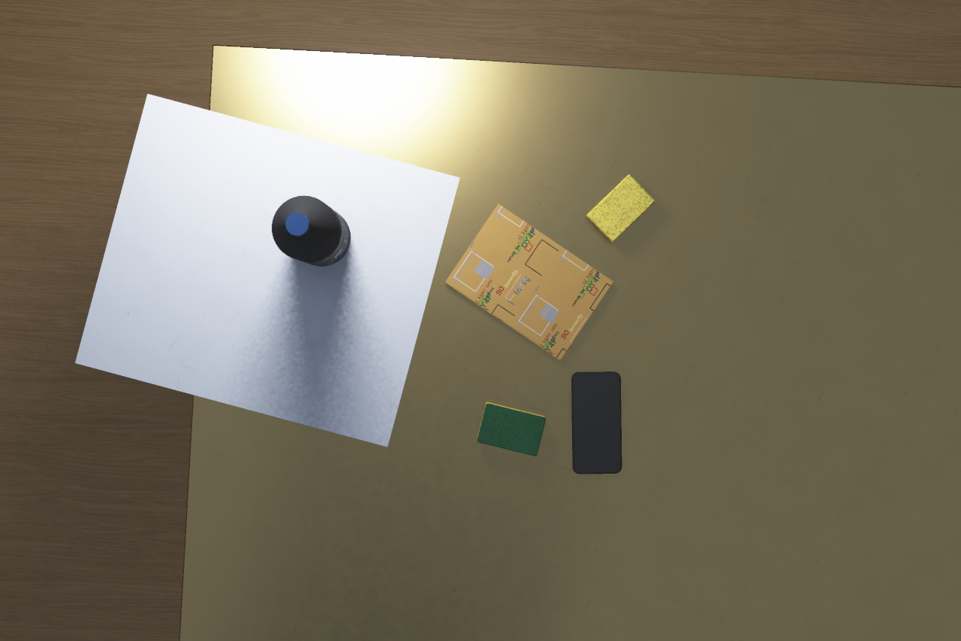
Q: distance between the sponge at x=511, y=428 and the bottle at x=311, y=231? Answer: About 0.46 m apart.
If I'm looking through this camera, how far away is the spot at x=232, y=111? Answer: It's roughly 2.30 m from the lens.
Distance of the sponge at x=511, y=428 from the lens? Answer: It's 2.27 m away.
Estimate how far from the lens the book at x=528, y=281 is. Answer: 2.29 m, roughly.
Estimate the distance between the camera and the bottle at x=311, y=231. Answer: Around 2.01 m.
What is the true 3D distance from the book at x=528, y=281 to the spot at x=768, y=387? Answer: I get 0.40 m.
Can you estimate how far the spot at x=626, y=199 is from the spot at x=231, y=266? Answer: Approximately 0.60 m.
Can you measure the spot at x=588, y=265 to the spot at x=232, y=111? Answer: About 0.59 m, straight-line.
